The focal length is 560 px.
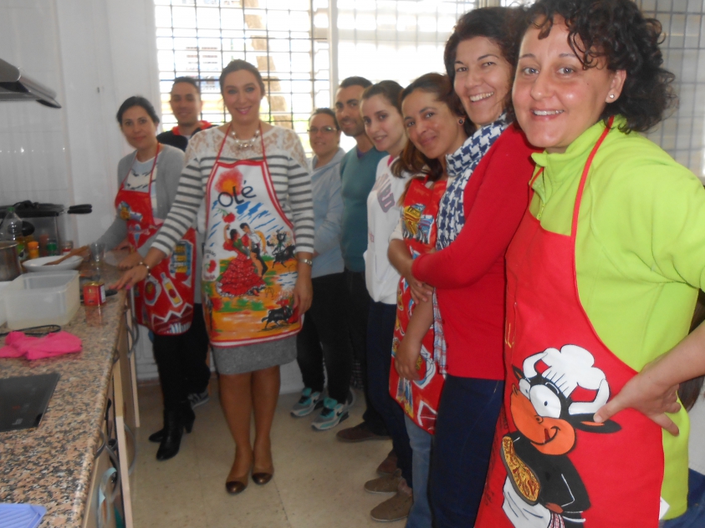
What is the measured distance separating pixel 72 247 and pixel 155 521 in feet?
4.02

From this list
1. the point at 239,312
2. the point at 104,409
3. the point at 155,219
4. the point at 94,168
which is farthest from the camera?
the point at 94,168

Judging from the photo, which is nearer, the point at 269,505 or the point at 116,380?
the point at 116,380

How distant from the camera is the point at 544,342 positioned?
853mm

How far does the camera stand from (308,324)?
2.84 m

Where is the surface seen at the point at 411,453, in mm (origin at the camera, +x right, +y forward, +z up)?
(199, 1922, -645)

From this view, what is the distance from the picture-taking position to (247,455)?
2.21 meters

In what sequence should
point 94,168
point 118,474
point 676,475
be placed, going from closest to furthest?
point 676,475
point 118,474
point 94,168

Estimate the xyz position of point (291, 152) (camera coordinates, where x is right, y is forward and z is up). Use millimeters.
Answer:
(-223, 2040, 406)

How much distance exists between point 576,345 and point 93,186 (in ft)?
9.11

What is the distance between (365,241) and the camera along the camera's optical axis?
2.42 meters

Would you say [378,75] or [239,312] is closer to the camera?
[239,312]

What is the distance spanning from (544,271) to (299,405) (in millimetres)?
2219

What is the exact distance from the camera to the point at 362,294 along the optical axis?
2466 millimetres

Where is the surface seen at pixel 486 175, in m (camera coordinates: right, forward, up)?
(0.26, 1.11, 0.17)

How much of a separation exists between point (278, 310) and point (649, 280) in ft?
4.79

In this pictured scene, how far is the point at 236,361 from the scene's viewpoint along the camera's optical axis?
2056mm

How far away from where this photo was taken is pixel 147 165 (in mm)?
2427

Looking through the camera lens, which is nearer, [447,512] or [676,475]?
[676,475]

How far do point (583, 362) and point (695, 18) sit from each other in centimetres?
328

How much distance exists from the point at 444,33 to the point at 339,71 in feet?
2.25

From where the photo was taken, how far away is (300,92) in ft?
11.1

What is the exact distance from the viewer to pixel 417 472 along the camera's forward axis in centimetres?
160
